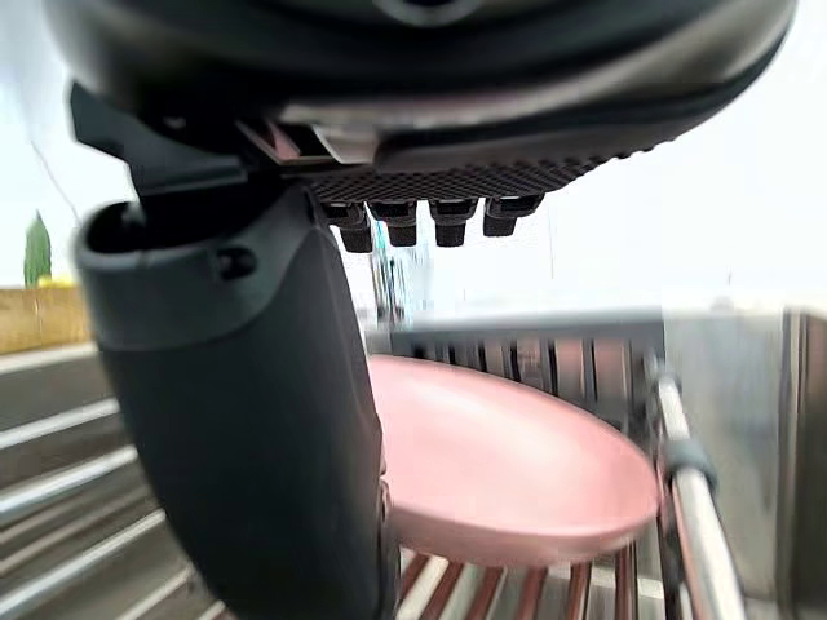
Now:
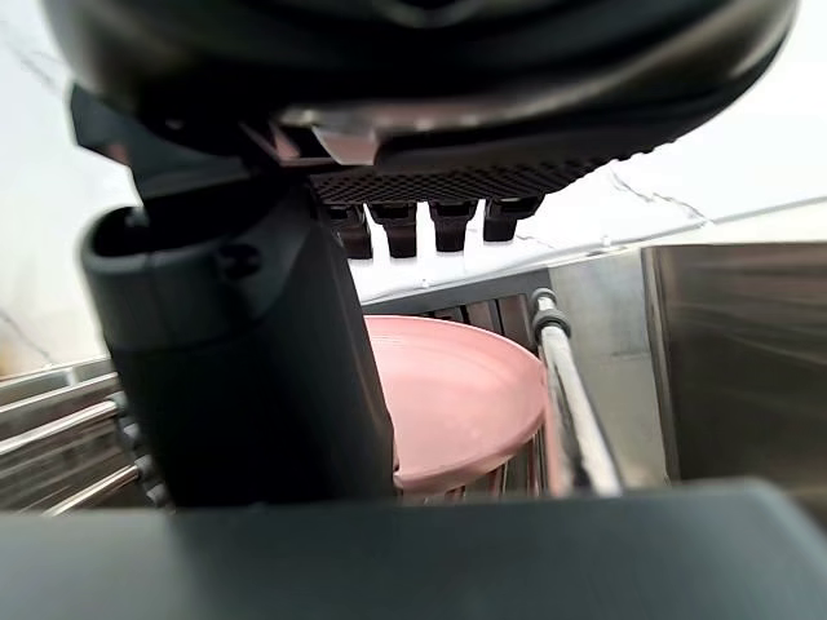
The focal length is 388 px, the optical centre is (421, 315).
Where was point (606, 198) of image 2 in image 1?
[741, 247]
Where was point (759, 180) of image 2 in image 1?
out of view
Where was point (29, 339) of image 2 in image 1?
hidden
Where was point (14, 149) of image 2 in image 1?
hidden
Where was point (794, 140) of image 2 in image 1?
out of view
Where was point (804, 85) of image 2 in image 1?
out of view
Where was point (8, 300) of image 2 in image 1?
hidden
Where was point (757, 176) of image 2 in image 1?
out of view
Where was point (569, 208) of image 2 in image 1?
[690, 254]
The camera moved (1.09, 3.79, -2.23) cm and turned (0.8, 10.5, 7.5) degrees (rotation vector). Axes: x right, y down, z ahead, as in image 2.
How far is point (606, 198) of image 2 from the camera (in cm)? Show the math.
Match in image 1: (741, 247)
Lens distortion: small
With the camera's turn undone = (741, 247) rotated by (-0.8, -10.5, -7.5) degrees = (626, 228)
Parallax in y = 228 - 198 = 30 px
Pixels from centre = 228 - 315 = -87 px
Depth = (focal length * move down - pixels from centre * move ahead) / parallax = (388 * 3.79 - (-87) * (-2.23)) / 30 = (1470.52 - 194.01) / 30 = 1276.51 / 30 = 42.6 cm
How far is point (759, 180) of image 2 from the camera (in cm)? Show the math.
Match in image 1: out of view, so can't triangulate
Depth by eye ~ 38.7 cm
